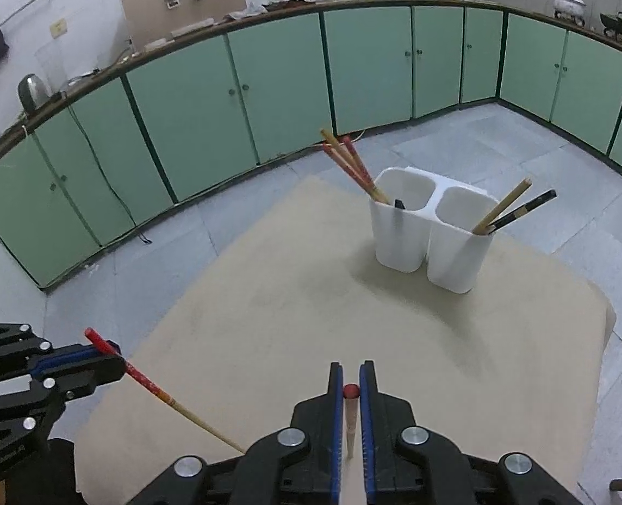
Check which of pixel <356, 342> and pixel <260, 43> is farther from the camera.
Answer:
Pixel <260, 43>.
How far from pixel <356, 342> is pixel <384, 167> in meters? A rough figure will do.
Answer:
About 1.3 m.
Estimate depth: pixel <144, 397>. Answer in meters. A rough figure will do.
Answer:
About 0.4 m.
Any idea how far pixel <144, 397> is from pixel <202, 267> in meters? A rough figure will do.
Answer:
About 0.9 m.
